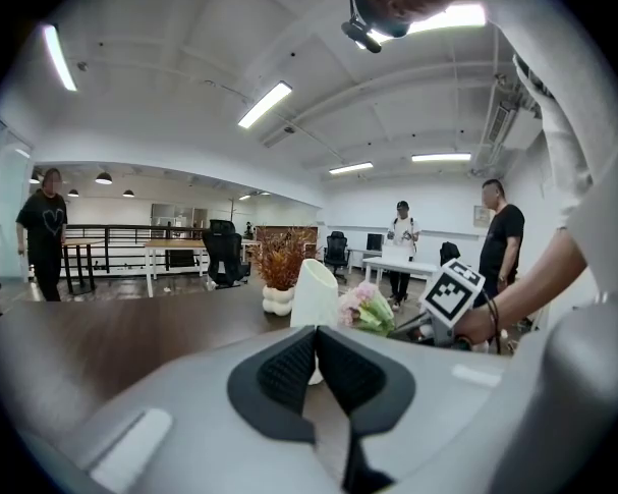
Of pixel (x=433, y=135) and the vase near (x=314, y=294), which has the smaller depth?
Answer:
vase near (x=314, y=294)
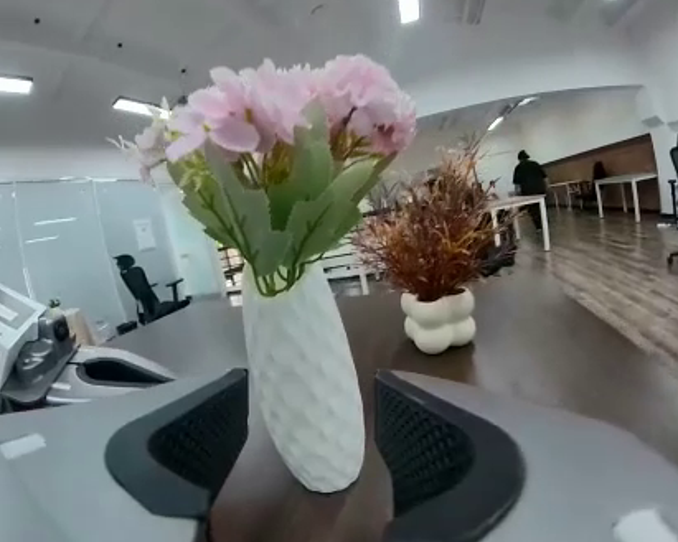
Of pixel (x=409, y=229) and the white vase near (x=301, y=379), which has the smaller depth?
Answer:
white vase near (x=301, y=379)
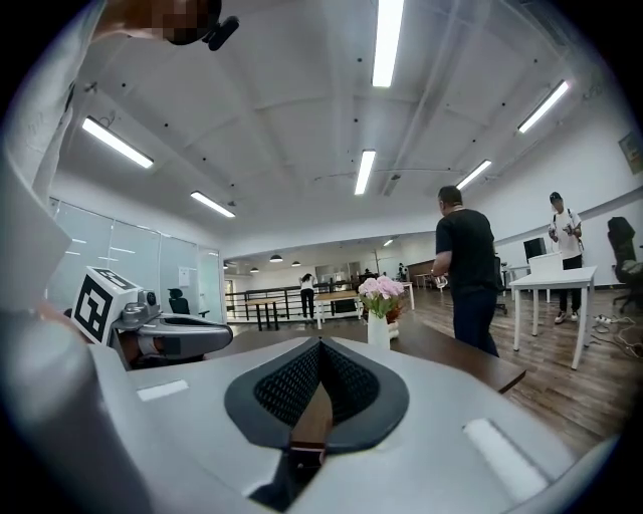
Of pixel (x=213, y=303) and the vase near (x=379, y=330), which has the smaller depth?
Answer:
vase near (x=379, y=330)
